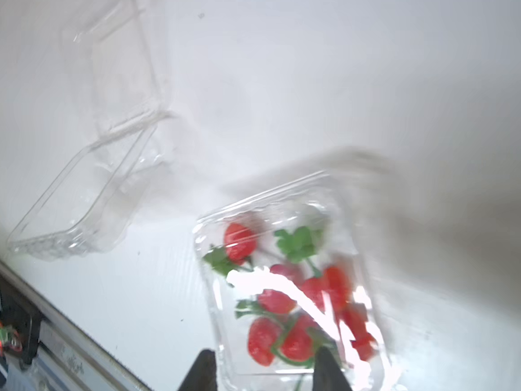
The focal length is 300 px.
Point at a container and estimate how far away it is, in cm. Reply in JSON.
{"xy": [288, 292], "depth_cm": 19.0}
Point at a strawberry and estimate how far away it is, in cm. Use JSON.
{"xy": [264, 331], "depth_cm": 19.8}
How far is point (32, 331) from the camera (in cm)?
34.4
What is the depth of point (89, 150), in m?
0.288
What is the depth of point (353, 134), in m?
0.171
